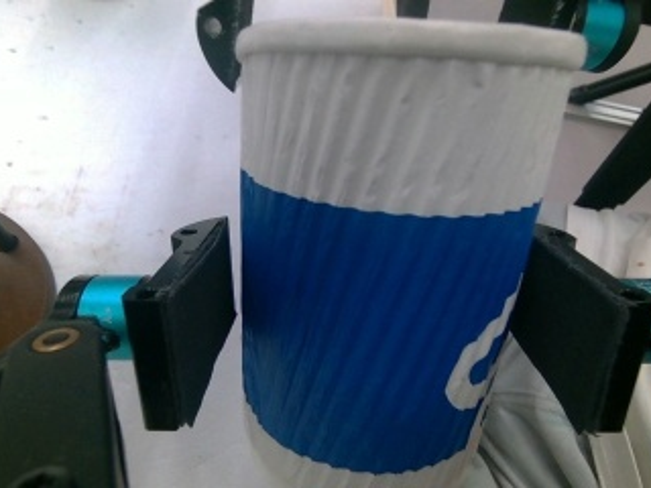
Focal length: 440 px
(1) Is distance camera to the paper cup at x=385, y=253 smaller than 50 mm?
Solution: No
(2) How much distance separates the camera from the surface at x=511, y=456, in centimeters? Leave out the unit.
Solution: 28.7
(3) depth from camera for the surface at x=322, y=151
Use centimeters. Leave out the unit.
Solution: 6.1
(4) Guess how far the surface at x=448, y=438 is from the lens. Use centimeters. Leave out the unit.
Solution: 8.1
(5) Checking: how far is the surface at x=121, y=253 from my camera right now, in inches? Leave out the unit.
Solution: 8.0
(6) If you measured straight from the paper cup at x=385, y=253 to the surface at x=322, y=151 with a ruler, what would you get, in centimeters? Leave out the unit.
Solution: 1.7
